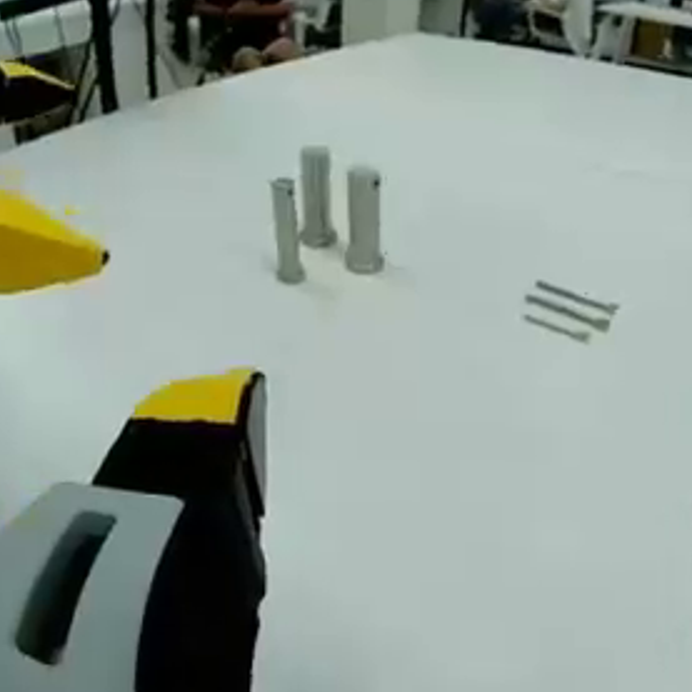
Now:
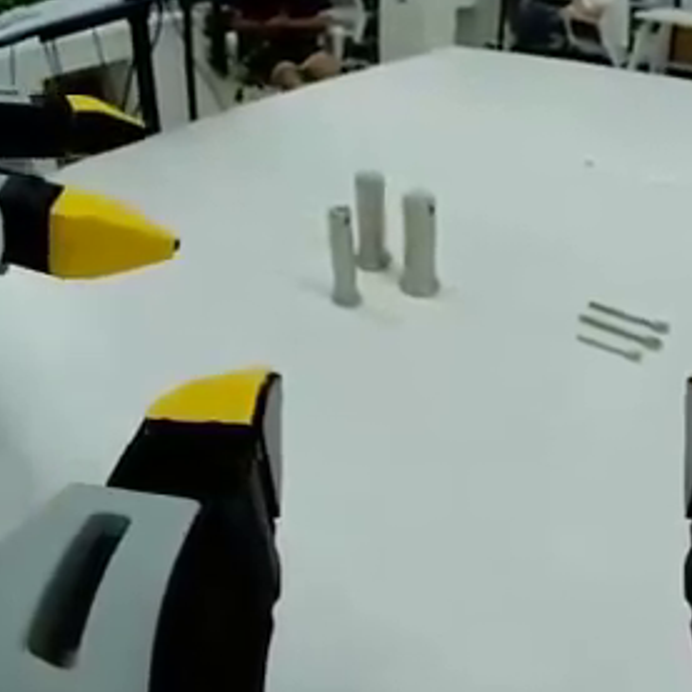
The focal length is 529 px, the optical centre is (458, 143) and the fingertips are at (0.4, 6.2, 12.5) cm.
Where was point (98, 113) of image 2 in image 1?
[30, 78]
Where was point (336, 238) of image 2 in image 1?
[279, 212]
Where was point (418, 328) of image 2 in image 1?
[364, 306]
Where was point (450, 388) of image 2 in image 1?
[394, 366]
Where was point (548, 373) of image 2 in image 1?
[497, 355]
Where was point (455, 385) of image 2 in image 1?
[399, 363]
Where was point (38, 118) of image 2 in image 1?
out of view
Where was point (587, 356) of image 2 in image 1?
[535, 337]
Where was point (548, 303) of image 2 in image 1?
[496, 282]
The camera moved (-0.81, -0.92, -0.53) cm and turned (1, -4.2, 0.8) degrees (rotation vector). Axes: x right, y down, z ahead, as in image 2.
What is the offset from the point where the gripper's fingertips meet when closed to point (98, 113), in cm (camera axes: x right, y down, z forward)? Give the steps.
Same point in image 1: (30, 78)
Lens distortion: too large to triangulate
Depth by eye ≈ 21.1 cm
Right of the camera ≈ -17.3 cm
Down from the camera ≈ -1.4 cm
Offset = (right, down, depth) - fingertips = (-17.3, -1.4, 21.1) - (0.4, 6.2, 12.5) = (-17.7, -7.6, 8.6) cm
Between the fingers? no
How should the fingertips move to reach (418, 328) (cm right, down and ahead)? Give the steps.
Same point in image 1: (364, 306)
Lens distortion: too large to triangulate
Depth by eye ≈ 29.1 cm
Right of the camera ≈ -2.3 cm
Down from the camera ≈ 10.7 cm
Offset = (right, down, depth) - fingertips = (-2.3, 10.7, 29.1) - (0.4, 6.2, 12.5) = (-2.7, 4.5, 16.6) cm
Between the fingers? no
